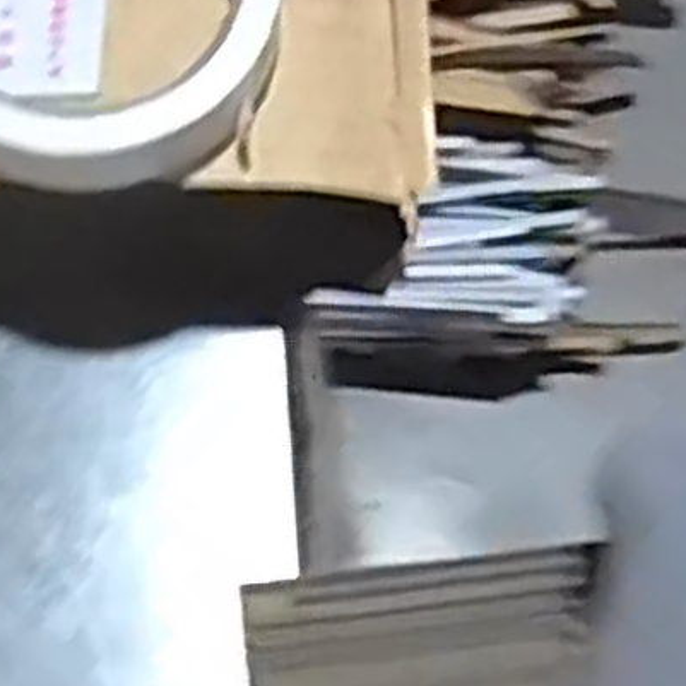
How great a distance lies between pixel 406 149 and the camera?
36.1cm

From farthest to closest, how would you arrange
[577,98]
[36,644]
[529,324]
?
[577,98]
[529,324]
[36,644]

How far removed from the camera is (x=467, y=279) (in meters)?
1.199

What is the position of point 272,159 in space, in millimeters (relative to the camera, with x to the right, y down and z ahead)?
(-19, -49, 354)

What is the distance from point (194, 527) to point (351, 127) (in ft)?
0.396

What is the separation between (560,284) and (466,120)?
204 mm

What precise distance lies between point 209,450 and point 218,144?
0.092 m

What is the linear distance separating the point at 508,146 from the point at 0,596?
3.436 ft

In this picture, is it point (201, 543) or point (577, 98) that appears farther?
point (577, 98)

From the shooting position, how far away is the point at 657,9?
148.7 cm

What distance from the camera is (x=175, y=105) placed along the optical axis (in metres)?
0.340

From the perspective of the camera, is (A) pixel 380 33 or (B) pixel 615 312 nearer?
(A) pixel 380 33

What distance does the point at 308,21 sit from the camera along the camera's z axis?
0.373 meters

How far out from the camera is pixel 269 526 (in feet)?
1.255

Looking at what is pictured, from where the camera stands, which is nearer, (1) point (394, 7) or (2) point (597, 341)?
(1) point (394, 7)

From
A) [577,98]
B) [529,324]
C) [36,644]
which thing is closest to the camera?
[36,644]

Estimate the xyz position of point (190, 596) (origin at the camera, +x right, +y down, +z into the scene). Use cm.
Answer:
(-4.3, 7.1, 37.3)

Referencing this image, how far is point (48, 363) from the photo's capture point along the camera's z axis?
39.0 centimetres

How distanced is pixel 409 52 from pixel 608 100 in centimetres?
107.8

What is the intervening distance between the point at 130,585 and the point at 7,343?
0.271 ft

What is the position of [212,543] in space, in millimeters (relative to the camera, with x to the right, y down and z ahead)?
(-37, 57, 378)

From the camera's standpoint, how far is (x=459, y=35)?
1.334 metres

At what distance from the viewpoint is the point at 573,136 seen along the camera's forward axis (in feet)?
4.506
